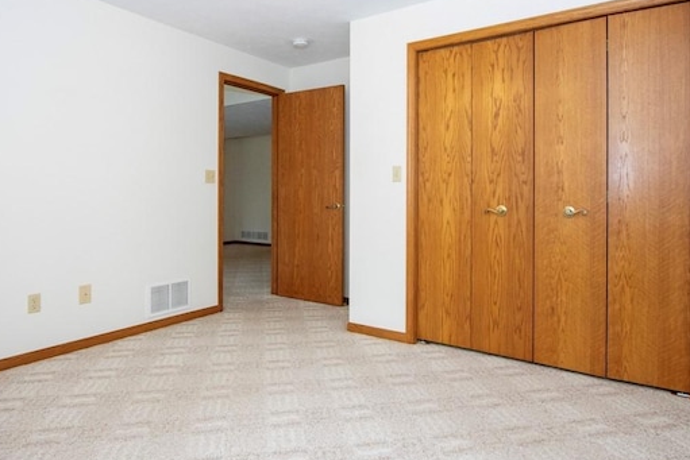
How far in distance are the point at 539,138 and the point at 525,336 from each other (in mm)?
1110

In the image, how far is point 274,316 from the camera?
370 centimetres

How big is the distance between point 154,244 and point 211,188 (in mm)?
679

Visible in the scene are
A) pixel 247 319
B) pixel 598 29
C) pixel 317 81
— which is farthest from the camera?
pixel 317 81

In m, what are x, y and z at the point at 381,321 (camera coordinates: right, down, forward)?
(0.24, 0.62, 3.19)

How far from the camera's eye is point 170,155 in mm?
3372

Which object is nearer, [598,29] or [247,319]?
[598,29]

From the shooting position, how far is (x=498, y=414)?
2059 millimetres

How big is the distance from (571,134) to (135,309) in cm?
290

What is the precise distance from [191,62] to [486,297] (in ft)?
8.83

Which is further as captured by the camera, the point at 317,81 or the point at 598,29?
the point at 317,81

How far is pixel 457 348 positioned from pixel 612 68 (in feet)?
5.81

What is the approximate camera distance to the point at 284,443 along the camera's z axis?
1.78 metres

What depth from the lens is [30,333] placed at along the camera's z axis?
257cm

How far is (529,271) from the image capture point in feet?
8.78

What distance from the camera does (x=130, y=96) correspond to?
121 inches

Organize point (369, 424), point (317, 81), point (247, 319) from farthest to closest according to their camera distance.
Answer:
point (317, 81) > point (247, 319) > point (369, 424)

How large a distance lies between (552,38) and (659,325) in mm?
1564

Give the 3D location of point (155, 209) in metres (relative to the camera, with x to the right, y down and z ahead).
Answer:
(-1.34, -0.14, 3.27)

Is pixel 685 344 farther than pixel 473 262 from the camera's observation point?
No

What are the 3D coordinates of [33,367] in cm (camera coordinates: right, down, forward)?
(-170, 75, 250)

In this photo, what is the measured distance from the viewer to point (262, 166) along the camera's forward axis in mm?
9461

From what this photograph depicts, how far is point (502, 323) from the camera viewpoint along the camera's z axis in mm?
2779
